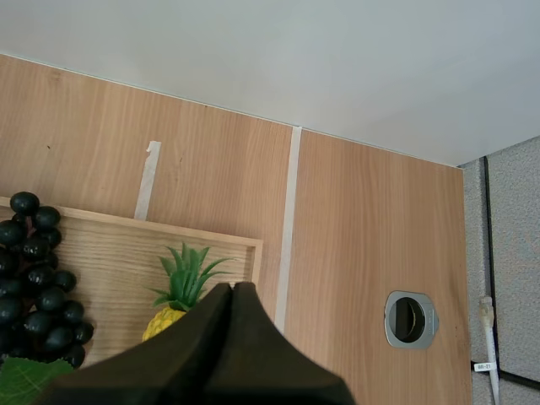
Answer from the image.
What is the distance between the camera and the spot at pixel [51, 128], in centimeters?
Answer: 33 cm
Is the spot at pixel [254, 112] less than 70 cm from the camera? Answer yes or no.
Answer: Yes
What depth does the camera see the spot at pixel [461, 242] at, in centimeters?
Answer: 46 cm
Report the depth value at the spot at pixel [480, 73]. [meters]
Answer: 0.28 m
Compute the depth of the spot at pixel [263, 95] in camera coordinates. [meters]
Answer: 0.36 m
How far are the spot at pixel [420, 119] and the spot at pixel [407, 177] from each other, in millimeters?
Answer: 103 mm
